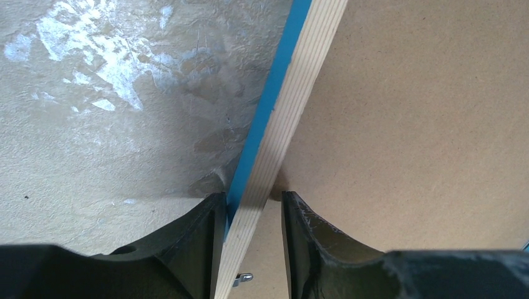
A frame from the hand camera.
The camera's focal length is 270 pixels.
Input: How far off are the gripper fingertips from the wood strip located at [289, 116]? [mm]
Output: 51 mm.
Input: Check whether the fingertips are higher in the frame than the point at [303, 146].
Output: No.
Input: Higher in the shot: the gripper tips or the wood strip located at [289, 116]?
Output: The wood strip located at [289, 116].
